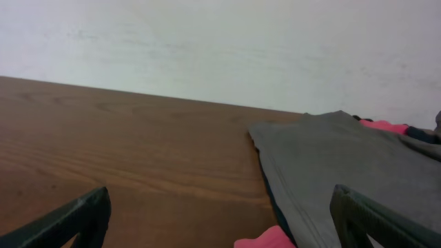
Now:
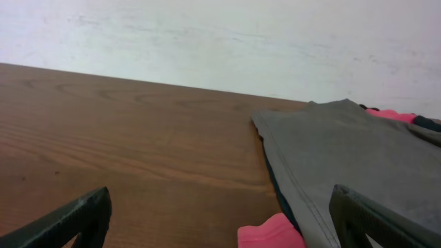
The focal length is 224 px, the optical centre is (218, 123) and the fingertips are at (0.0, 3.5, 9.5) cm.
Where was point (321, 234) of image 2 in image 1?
[316, 245]
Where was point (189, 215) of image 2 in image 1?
[185, 228]
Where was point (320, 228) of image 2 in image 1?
[314, 240]
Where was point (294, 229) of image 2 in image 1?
[289, 242]
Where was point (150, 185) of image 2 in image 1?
[147, 198]
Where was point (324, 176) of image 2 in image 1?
[318, 188]
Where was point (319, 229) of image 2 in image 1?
[313, 241]
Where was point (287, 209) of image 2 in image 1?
[283, 221]
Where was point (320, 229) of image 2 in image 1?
[315, 241]
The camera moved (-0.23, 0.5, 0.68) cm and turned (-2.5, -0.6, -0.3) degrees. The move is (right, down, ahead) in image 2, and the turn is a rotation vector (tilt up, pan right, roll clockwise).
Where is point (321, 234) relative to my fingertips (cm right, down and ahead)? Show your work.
Same point in image 1: (316, 245)
Lens distortion: small
Corrected for the turn = (316, 245) rotated by (2.5, 0.6, 0.3) degrees = (316, 234)
Disparity in x = 316 − 321 = -5 px, too small to triangulate
Estimated depth ≈ 22.6 cm
Right of the camera ≈ 10.5 cm
Down from the camera ≈ 11.4 cm
Offset = (right, down, depth) − fingertips = (10.5, 11.4, 22.6) − (0.0, 3.5, 9.5) = (10.5, 7.9, 13.1) cm
Is that point where the fingertips would close? no
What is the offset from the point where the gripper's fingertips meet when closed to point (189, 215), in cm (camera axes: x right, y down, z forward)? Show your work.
Same point in image 1: (185, 228)
Lens distortion: small
Corrected for the turn = (185, 228) rotated by (2.5, 0.6, 0.3) degrees = (187, 216)
Disparity in x = 187 − 189 = -2 px, too small to triangulate
Estimated depth ≈ 27.8 cm
Right of the camera = (x − centre x) × depth / focal length = (189 − 218) × 27.8 / 224 = -3.6 cm
Down from the camera = (y − centre y) × depth / focal length = (215 − 123) × 27.8 / 224 = 11.4 cm
Offset = (right, down, depth) − fingertips = (-3.6, 11.4, 27.8) − (0.0, 3.5, 9.5) = (-3.6, 7.9, 18.3) cm
Is that point where the fingertips would close? no
